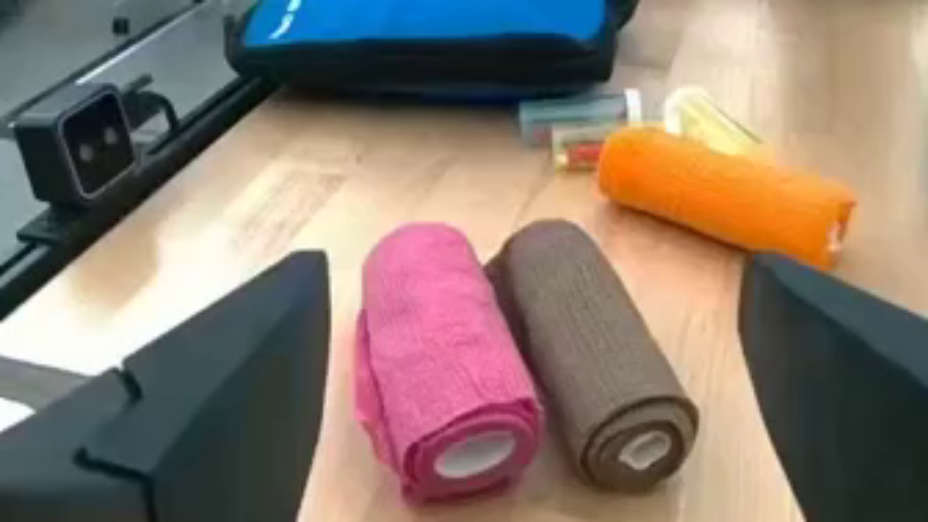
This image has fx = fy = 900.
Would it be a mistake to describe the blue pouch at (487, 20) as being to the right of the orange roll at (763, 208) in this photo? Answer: yes
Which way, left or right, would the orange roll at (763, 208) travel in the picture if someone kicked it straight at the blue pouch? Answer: left
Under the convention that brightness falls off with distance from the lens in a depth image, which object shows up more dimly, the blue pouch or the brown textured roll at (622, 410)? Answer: the blue pouch
